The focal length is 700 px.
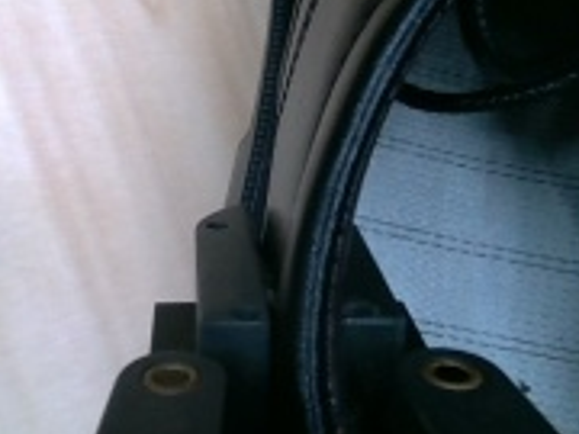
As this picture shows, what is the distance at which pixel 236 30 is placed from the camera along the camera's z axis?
17.5 centimetres

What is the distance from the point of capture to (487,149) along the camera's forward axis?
0.183m

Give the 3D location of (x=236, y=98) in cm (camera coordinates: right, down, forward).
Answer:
(-1.4, -3.0, 17.5)

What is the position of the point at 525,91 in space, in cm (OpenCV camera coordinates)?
(5.7, -3.1, 17.7)

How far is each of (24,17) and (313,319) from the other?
136mm

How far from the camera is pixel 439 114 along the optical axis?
0.589 ft

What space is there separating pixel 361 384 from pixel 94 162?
4.52 inches

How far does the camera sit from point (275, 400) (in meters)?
0.080

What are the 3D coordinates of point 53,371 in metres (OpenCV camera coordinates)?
(-0.060, 0.039, 0.173)

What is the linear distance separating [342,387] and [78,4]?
0.134 m

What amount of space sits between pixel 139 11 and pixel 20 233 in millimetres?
64

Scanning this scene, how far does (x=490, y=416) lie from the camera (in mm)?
68

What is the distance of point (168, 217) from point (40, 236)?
0.033 m

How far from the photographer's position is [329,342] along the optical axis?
0.075m

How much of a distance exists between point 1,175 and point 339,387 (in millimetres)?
128

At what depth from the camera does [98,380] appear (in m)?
0.174

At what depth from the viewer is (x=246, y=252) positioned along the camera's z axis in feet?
0.308

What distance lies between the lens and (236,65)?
0.574ft
